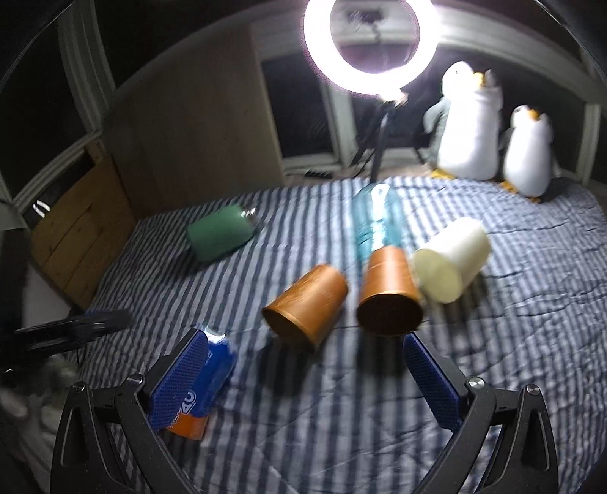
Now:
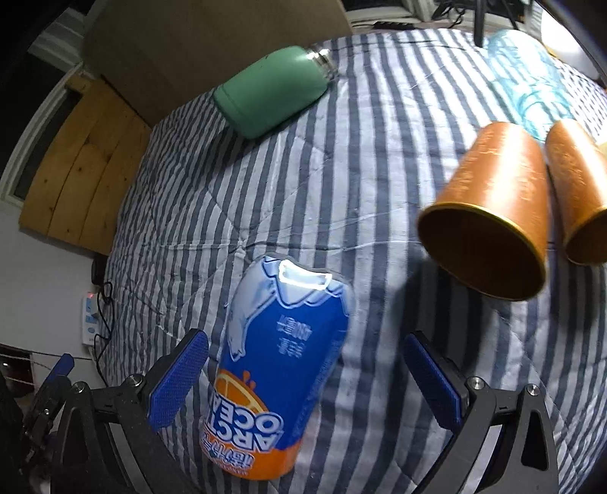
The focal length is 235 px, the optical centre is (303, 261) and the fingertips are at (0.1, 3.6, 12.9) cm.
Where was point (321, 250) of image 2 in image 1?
[228, 331]
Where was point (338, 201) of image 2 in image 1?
[240, 308]
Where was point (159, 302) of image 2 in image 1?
[130, 350]
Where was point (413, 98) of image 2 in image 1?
[298, 246]
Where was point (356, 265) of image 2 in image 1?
[242, 339]
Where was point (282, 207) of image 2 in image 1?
[213, 307]
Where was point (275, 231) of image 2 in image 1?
[207, 319]
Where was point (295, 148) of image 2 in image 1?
[226, 274]
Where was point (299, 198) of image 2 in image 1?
[222, 303]
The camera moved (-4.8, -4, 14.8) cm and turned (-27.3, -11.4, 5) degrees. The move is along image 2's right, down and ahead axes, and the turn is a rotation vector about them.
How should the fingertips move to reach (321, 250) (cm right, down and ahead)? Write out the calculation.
Same point in image 1: (228, 331)
Lens distortion: too large to triangulate
Estimated depth ≈ 15.8 cm
Right of the camera = (x − centre x) × depth ÷ focal length = (321 − 303) × 15.8 ÷ 235 = 1.2 cm
Down from the camera = (y − centre y) × depth ÷ focal length = (250 − 261) × 15.8 ÷ 235 = -0.7 cm
From the fingertips = (right, down, depth) − fingertips = (1.2, -0.7, 15.8) − (0.1, 3.6, 12.9) = (1.1, -4.3, 2.9) cm
If I closed now, would that point be between the fingertips? no
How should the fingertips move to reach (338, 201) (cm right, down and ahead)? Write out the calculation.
Same point in image 1: (240, 308)
Lens distortion: too large to triangulate
Estimated depth ≈ 16.2 cm
Right of the camera = (x − centre x) × depth ÷ focal length = (338 − 303) × 16.2 ÷ 235 = 2.4 cm
Down from the camera = (y − centre y) × depth ÷ focal length = (201 − 261) × 16.2 ÷ 235 = -4.1 cm
From the fingertips = (right, down, depth) − fingertips = (2.4, -4.1, 16.2) − (0.1, 3.6, 12.9) = (2.3, -7.7, 3.3) cm
If I closed now, would that point be between the fingertips? no
